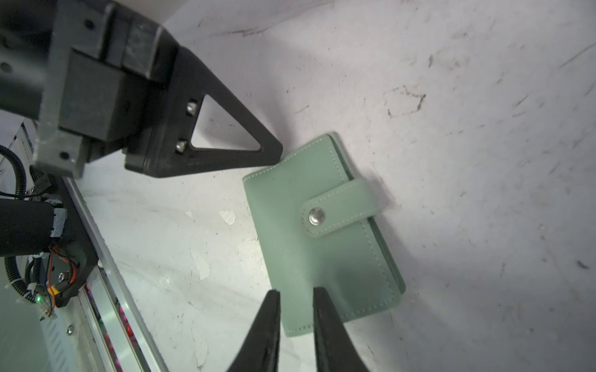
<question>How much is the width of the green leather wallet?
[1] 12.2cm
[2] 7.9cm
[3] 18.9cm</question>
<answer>2</answer>
